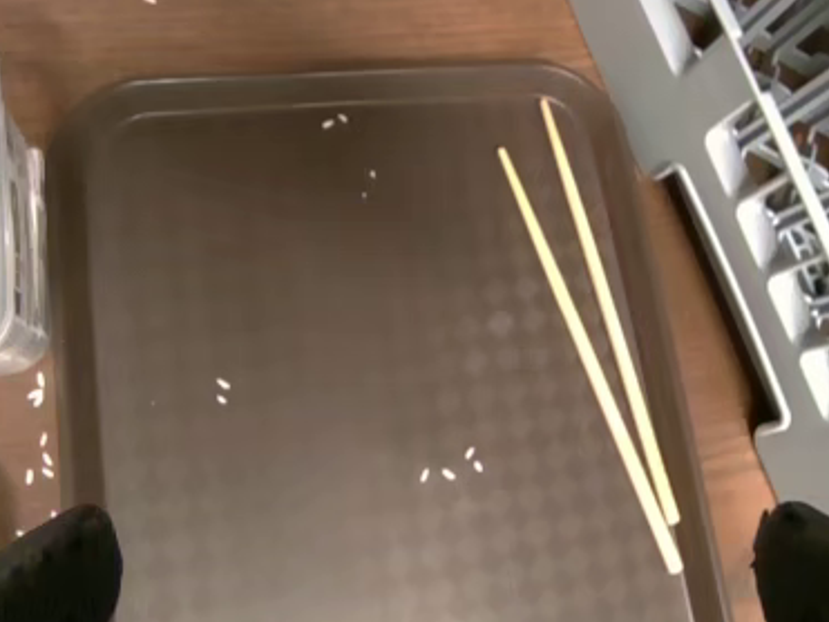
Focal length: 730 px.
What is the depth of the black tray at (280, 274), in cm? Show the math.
Physical size ≈ 30.1 cm
Opposite edges: (62, 398), (673, 372)
Apparent size = sqrt((673 - 62)^2 + (398 - 372)^2) = 612 px
Depth = focal length * physical size / apparent size = 730 * 30.1 / 612 = 35.9 cm
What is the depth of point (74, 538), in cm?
8.4
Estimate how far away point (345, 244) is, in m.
0.370
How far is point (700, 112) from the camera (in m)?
0.363
